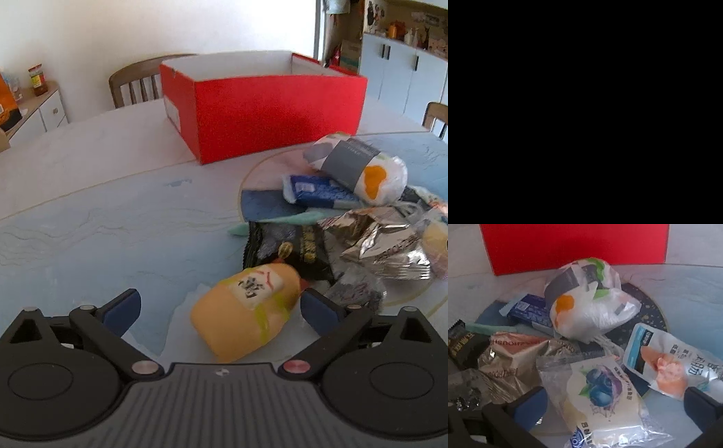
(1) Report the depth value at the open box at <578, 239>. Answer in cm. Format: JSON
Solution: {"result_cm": 31.9}
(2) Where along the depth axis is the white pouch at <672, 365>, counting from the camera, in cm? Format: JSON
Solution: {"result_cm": 18.7}
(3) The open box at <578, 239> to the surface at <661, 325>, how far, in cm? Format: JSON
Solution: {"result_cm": 16.8}
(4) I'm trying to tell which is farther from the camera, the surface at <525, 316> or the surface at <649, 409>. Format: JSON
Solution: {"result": "surface at <525, 316>"}
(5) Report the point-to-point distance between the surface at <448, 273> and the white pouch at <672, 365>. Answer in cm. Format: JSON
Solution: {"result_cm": 43.8}
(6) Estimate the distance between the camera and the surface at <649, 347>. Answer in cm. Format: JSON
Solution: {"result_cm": 19.9}
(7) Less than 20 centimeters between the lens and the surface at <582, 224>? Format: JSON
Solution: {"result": false}
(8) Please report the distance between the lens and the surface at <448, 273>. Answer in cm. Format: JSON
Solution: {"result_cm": 41.2}
